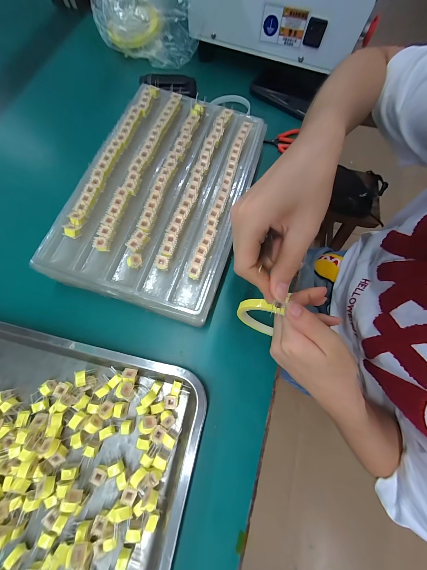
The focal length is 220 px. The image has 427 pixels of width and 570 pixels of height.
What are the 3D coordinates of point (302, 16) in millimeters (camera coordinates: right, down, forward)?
(141, -426, 345)

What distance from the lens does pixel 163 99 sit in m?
0.329

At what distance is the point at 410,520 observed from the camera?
262 mm

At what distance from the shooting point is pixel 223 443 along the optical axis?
26.3 centimetres

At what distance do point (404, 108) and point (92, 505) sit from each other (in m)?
0.553

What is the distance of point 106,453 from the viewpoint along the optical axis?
0.253 meters

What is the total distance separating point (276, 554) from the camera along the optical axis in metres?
0.786

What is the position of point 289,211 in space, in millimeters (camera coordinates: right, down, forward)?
(58, -56, 166)

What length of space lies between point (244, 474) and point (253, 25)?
2.790 ft

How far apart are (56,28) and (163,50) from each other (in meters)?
0.268

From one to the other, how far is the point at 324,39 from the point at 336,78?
0.236 meters

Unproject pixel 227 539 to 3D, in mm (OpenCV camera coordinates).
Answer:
(15, 279, 238)

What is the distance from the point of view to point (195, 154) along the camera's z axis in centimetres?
30.9

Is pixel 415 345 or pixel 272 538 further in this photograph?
pixel 272 538

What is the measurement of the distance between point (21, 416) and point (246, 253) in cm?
31.4

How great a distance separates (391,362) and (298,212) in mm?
237

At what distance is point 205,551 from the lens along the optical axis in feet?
0.770

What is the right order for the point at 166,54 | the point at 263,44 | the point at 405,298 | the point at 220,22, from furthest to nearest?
1. the point at 220,22
2. the point at 166,54
3. the point at 263,44
4. the point at 405,298

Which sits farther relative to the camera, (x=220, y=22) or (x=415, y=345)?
(x=220, y=22)

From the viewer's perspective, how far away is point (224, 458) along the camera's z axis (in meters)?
0.260

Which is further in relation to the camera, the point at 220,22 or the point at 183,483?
the point at 220,22

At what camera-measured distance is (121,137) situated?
29.9 centimetres

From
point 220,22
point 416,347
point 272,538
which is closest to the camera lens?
point 416,347
